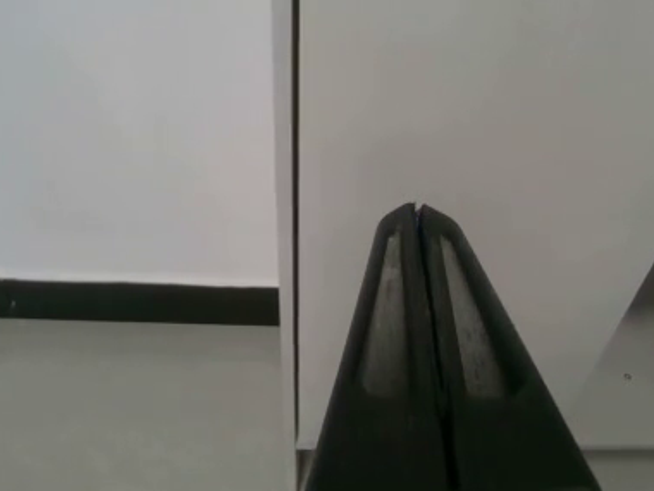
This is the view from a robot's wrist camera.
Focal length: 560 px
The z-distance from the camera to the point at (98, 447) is 65.4cm.
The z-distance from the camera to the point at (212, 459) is 64.5cm.
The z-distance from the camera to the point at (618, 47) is 25.4cm.
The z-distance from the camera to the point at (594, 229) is 32.7cm.
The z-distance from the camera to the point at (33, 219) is 68.3cm.
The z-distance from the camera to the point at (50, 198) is 66.4cm.
